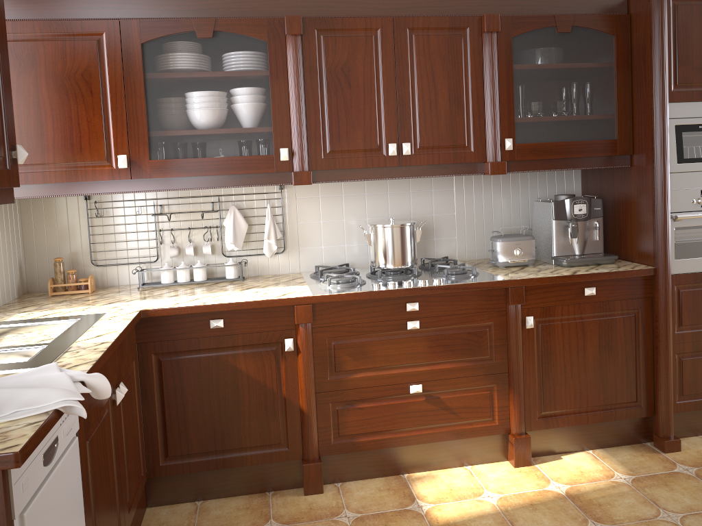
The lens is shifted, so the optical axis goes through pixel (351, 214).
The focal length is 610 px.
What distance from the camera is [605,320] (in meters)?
2.66

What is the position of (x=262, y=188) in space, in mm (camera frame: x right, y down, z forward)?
(-431, -127, 2964)

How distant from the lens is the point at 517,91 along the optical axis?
105 inches

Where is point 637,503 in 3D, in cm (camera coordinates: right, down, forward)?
(107, 108, 227)

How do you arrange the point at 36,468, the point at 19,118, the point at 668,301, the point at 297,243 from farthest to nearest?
the point at 297,243 > the point at 668,301 > the point at 19,118 > the point at 36,468

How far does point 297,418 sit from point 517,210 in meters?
1.56

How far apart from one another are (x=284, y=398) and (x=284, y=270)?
72 centimetres

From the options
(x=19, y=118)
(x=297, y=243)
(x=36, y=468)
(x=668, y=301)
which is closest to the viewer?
(x=36, y=468)

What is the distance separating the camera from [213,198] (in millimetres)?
2931

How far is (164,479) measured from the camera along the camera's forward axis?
2.42 meters

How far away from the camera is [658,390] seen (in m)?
2.67

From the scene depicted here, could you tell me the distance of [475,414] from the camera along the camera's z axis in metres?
2.59

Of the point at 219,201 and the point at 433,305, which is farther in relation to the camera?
the point at 219,201

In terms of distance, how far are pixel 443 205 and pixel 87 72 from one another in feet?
5.76

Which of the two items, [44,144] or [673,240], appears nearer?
[44,144]

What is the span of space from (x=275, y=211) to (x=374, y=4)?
1081 millimetres

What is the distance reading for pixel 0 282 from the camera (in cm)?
253

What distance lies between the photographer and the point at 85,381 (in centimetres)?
147

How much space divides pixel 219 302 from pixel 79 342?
1.98ft

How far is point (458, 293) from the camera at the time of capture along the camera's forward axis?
2546 mm

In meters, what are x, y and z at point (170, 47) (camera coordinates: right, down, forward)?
(-0.72, -0.67, 2.42)

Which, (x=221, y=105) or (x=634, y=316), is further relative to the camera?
(x=634, y=316)

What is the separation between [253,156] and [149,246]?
31.3 inches
